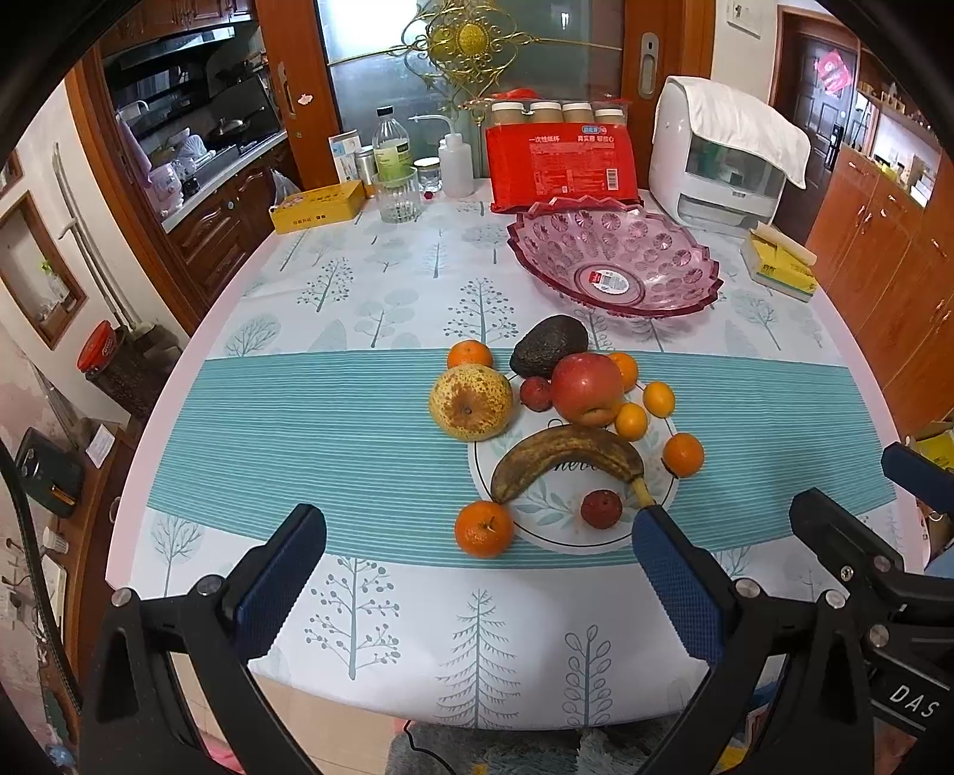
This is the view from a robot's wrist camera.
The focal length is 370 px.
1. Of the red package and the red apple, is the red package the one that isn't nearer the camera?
yes
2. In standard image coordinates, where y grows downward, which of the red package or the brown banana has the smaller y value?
the red package
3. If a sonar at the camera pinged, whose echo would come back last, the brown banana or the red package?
the red package
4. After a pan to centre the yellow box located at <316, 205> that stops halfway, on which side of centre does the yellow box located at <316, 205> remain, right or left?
left
